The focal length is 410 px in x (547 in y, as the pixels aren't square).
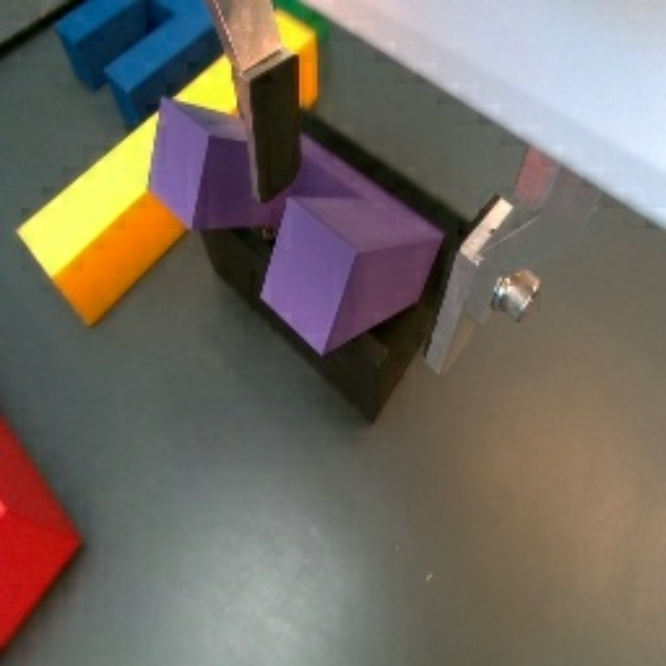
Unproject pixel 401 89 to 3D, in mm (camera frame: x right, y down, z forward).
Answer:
(58, -140, 306)

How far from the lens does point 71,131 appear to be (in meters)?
0.303

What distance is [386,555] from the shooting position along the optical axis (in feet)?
0.593

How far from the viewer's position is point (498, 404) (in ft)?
0.676

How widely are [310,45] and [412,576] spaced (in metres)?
0.252

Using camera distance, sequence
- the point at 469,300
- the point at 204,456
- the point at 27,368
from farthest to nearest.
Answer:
the point at 27,368
the point at 204,456
the point at 469,300

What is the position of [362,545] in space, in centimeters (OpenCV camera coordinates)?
(1.7, 7.1, 18.3)

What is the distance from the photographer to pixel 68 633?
0.568 feet

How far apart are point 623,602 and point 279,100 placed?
20.7cm

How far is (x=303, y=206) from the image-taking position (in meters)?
0.137

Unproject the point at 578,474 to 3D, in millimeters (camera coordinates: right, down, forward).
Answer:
(120, 49, 191)

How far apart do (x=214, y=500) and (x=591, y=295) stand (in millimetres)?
221

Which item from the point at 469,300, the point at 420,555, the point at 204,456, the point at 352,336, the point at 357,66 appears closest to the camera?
the point at 469,300

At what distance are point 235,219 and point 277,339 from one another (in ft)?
0.198

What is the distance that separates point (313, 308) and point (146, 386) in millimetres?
124

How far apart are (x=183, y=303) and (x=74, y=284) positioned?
0.056 m

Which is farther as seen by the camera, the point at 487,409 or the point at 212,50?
the point at 212,50

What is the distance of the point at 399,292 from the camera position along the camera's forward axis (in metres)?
0.182

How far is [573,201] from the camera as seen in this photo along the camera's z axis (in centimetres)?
9.0

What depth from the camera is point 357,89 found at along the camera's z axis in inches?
12.15

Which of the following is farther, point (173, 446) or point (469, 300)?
point (173, 446)

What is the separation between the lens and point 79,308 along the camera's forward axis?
222 millimetres
